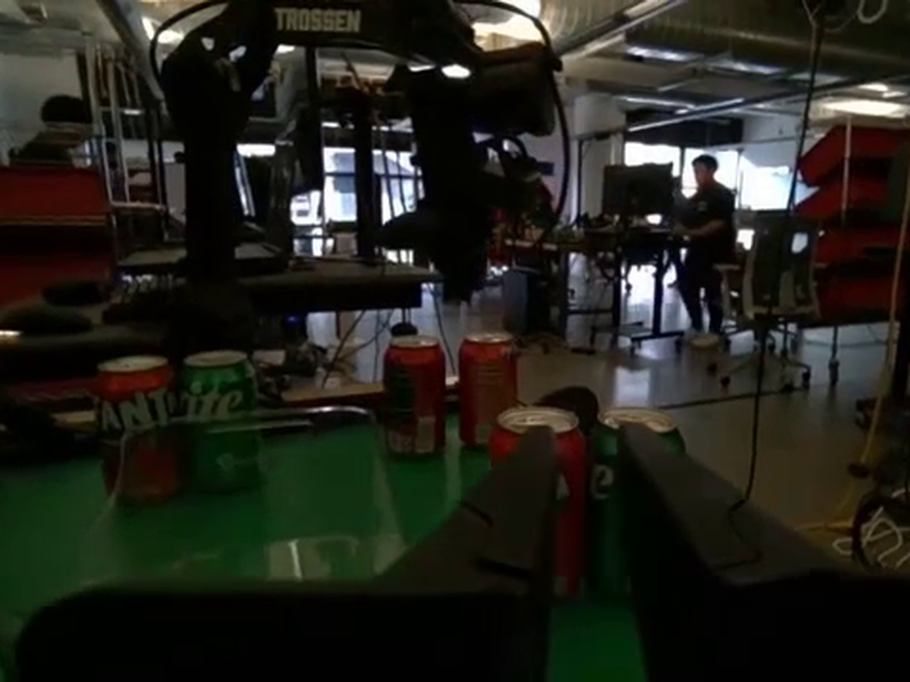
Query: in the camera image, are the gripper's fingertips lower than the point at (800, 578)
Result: no
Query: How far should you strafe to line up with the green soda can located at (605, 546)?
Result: 5.3 cm right
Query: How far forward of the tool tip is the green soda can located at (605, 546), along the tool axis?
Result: 24.4 cm
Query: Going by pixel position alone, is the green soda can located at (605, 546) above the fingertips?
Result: no
